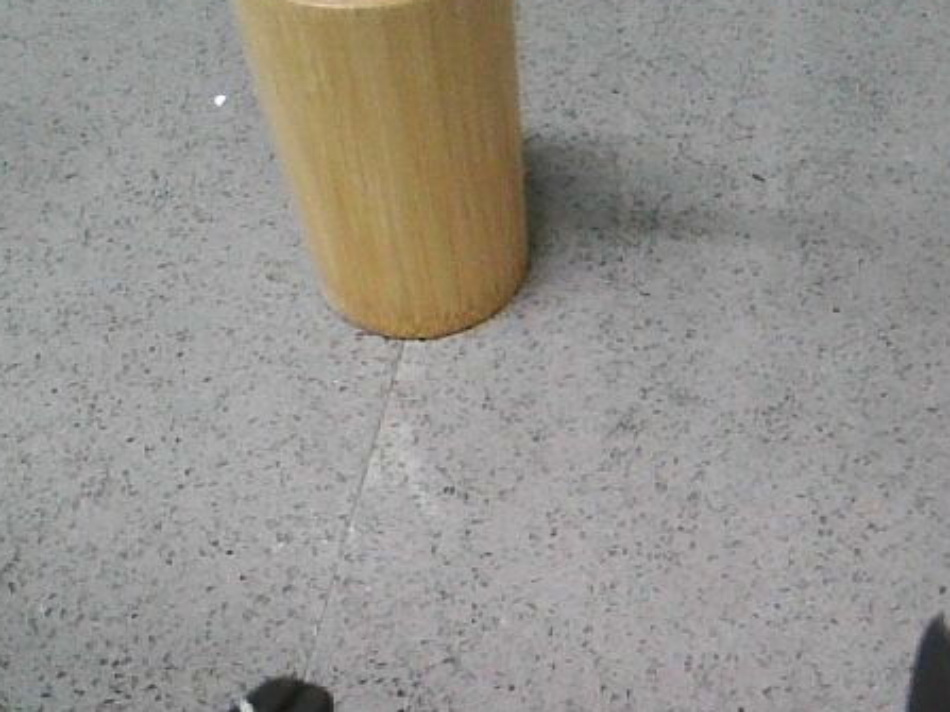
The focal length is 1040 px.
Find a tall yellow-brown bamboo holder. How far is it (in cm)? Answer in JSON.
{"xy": [383, 73], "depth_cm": 28.4}
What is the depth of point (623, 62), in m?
0.468
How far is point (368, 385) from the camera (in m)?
0.367
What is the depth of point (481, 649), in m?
0.312
